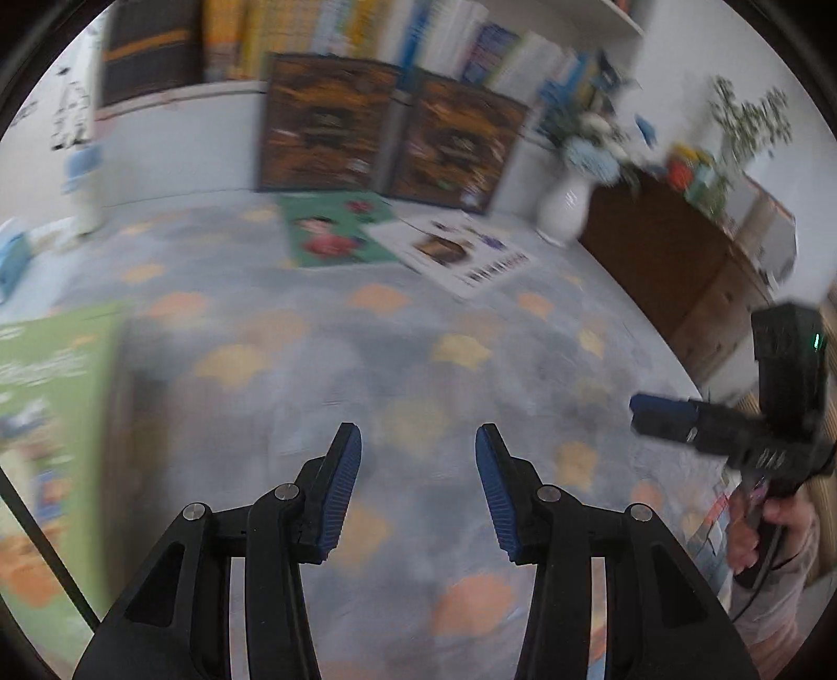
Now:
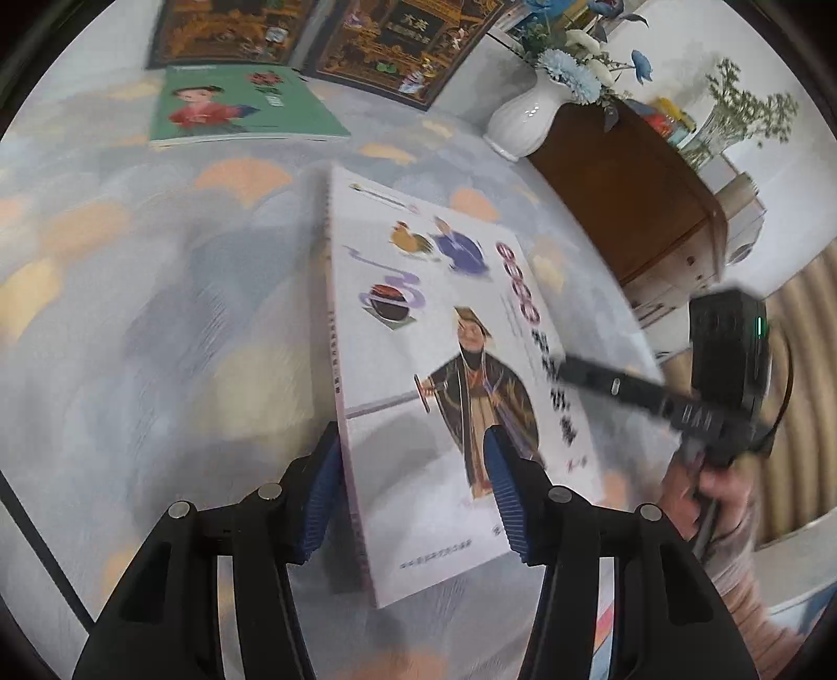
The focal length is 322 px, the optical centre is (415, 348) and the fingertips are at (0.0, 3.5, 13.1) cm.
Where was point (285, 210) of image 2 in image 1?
[409, 319]
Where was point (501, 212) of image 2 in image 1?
[553, 303]
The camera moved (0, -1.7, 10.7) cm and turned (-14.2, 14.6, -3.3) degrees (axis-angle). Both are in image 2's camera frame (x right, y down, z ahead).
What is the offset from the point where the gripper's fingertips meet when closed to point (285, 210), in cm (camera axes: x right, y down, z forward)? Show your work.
In image 1: (409, 319)
Lens distortion: too large to triangulate
Depth by eye: about 15.6 cm
Right of the camera: about -7.2 cm
Down from the camera: about -7.7 cm
Offset = (right, down, depth) - fingertips = (-7.2, -7.7, 15.6) - (0.0, 3.5, 13.1) = (-7.2, -11.2, 2.5) cm
Between the fingers? no
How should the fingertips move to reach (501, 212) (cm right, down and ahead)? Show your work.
In image 1: (553, 303)
Lens distortion: too large to triangulate
Depth by eye: about 29.1 cm
Right of the camera: about 8.5 cm
Down from the camera: about -13.5 cm
Offset = (right, down, depth) - fingertips = (8.5, -13.5, 29.1) - (0.0, 3.5, 13.1) = (8.5, -17.0, 16.0) cm
Between the fingers? no
